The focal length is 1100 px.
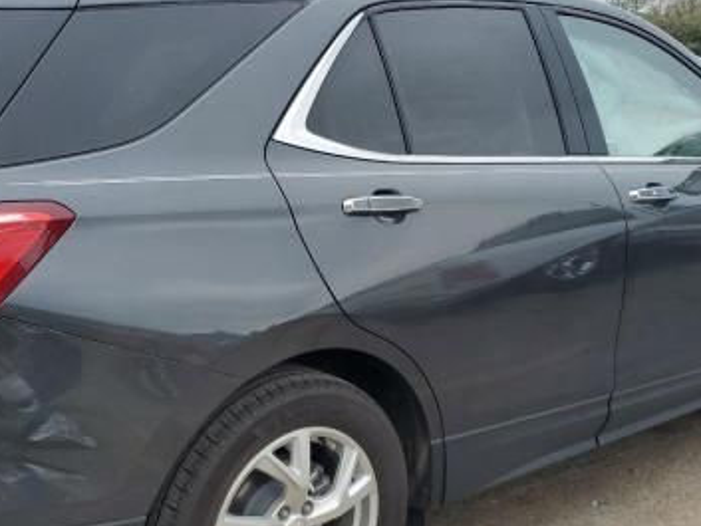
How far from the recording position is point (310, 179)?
8.71ft

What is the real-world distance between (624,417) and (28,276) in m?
2.13

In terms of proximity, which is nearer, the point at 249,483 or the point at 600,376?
the point at 249,483

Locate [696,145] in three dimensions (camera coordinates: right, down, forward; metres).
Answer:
(1.21, -0.41, 3.92)

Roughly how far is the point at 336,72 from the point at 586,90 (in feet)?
3.37

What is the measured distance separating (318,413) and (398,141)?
77cm

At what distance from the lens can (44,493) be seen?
2.22 metres

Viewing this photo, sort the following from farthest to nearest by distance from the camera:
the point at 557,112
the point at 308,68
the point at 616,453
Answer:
the point at 616,453, the point at 557,112, the point at 308,68

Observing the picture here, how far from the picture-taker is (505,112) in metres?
3.25

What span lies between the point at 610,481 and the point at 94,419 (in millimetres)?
2326

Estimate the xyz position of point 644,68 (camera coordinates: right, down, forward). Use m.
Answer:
(1.00, -0.66, 3.82)

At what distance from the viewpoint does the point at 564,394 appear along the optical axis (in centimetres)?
330

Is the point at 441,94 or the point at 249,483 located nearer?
the point at 249,483

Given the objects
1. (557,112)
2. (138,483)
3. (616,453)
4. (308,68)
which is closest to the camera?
(138,483)

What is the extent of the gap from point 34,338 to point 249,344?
1.62 ft

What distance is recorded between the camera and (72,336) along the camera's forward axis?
86.8 inches

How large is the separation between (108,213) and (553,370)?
58.8 inches

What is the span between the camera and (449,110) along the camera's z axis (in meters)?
3.09

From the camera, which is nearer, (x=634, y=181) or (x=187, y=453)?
(x=187, y=453)

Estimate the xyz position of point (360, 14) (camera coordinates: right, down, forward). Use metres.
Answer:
(0.02, -0.65, 2.93)

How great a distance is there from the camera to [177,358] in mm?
2333

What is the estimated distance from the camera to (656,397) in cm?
368

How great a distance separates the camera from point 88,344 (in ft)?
7.29
